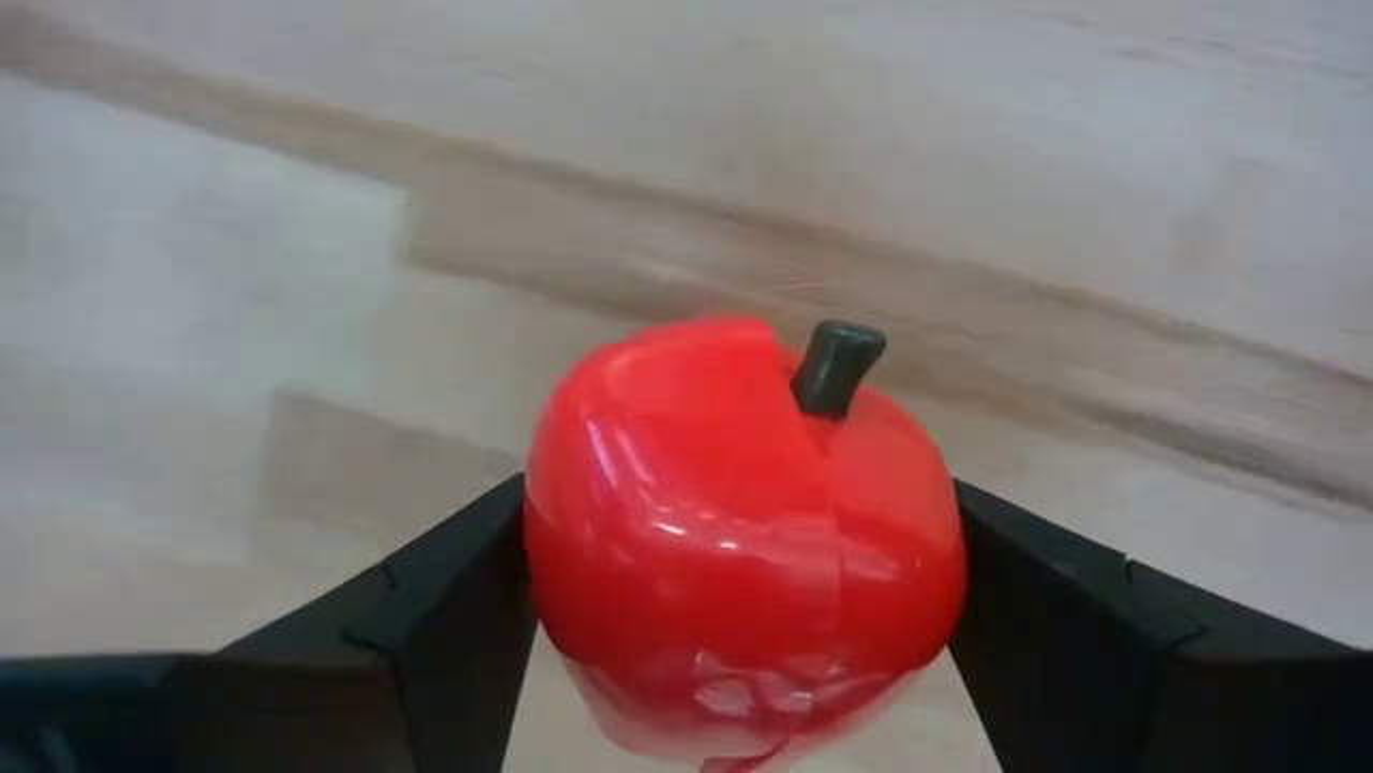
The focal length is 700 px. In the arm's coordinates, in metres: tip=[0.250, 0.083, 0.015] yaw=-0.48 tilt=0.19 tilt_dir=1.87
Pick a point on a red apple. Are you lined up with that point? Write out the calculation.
Red apple: at (739, 535)
Going straight down, the gripper lands at: (749, 502)
Gap right in the image ≈ 0.000 m
Gap up in the image ≈ 0.010 m, after correcting for the viewing angle (in raw pixels, the point is below the landing spot)
Image right, in the arm's axes = (cos(yaw), sin(yaw)) = (cos(-0.48), sin(-0.48)) = (0.887, -0.462)
Image up, in the arm's axes = (-sin(yaw), cos(yaw)) = (0.462, 0.887)
Move = gap right × image right + gap up × image up = 0.000 × (0.887, -0.462) + 0.010 × (0.462, 0.887) = (0.005, 0.009) m
New position = tip + move = (0.250, 0.083) + (0.005, 0.009) = (0.255, 0.092) m
Length of the move = √(0.005² + 0.009²) = 0.010 m
Lined up (within 0.02 m)? 0.010 < 0.02, so yes
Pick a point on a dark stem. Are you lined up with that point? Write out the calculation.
Dark stem: at (833, 368)
Going straight down, the gripper lands at: (749, 502)
Gap right in the image ≈ 0.010 m
Gap up in the image ≈ 0.026 m
Image right, in the arm's axes = (cos(yaw), sin(yaw)) = (cos(-0.48), sin(-0.48)) = (0.887, -0.462)
Image up, in the arm's axes = (-sin(yaw), cos(yaw)) = (0.462, 0.887)
Move = gap right × image right + gap up × image up = 0.010 × (0.887, -0.462) + 0.026 × (0.462, 0.887) = (0.021, 0.018) m
New position = tip + move = (0.250, 0.083) + (0.021, 0.018) = (0.271, 0.101) m
Length of the move = √(0.021² + 0.018²) = 0.028 m
Lined up (within 0.02 m)? 0.028 ≥ 0.02, so no
